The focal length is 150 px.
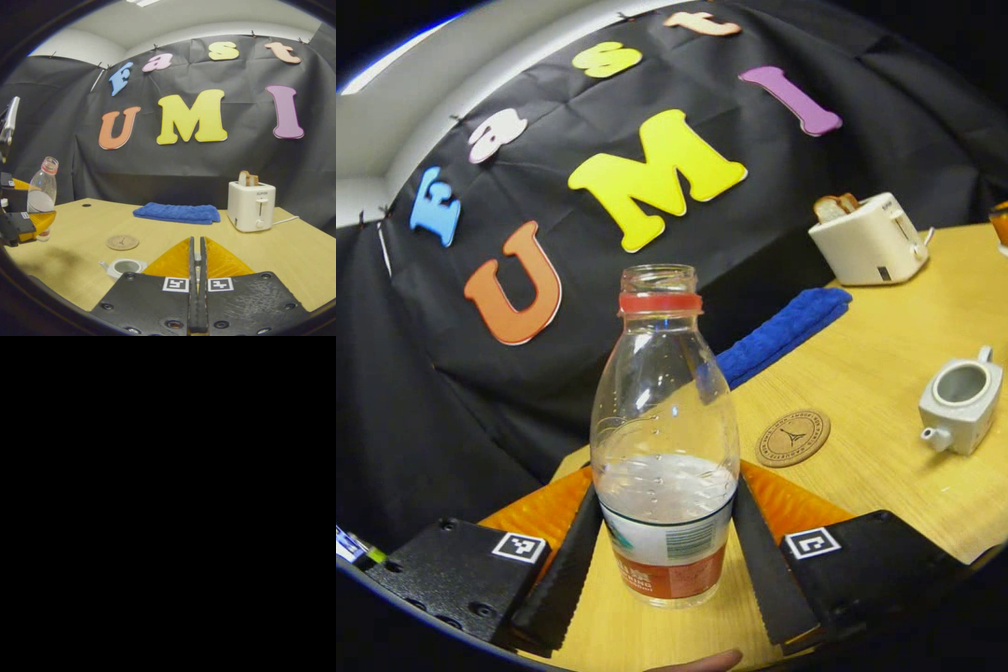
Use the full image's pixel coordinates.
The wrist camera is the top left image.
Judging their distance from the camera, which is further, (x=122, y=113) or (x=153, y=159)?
(x=122, y=113)

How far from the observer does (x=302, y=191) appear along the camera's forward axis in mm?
490

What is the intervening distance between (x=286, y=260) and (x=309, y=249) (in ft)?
0.302

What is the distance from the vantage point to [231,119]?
2.121 feet

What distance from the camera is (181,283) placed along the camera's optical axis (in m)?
0.058

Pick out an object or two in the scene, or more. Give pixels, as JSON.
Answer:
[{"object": "teapot", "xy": [124, 267]}]

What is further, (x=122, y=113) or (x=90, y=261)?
(x=122, y=113)

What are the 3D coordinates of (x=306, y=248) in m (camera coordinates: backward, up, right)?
(-0.212, -0.223, 0.338)

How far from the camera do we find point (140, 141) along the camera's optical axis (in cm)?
86.8

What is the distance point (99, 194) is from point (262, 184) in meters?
0.989

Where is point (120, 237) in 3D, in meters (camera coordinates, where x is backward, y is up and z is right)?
(-0.412, -0.232, -0.155)

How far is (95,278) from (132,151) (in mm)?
769

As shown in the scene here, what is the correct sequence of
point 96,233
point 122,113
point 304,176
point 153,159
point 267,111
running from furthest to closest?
point 122,113 > point 153,159 > point 267,111 > point 304,176 > point 96,233

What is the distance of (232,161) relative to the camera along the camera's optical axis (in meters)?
0.647

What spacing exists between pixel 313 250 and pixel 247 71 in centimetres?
94.2

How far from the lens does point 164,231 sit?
1.583 ft

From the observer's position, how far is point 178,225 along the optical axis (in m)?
0.533

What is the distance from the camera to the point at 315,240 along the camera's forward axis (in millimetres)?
226
